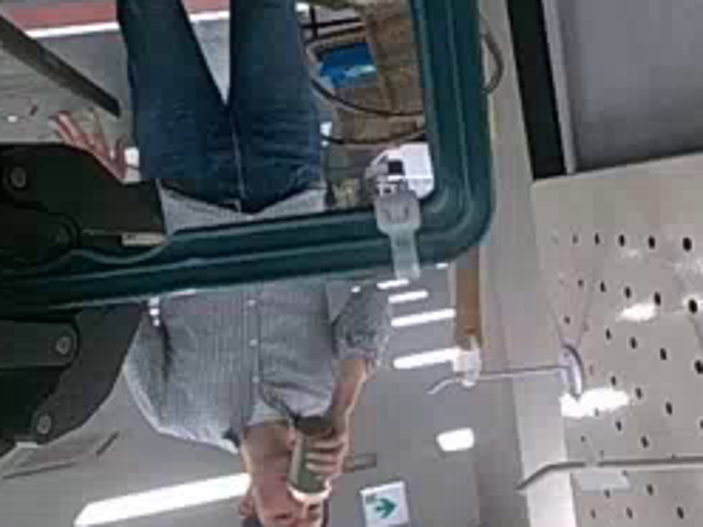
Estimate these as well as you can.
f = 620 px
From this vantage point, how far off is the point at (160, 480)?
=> Depth: 386cm.
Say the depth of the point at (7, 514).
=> Approximately 372cm.
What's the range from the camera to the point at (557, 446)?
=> It's roughly 215cm from the lens.
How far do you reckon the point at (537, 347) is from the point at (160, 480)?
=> Roughly 271cm.
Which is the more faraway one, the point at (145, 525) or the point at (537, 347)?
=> The point at (145, 525) is further away.
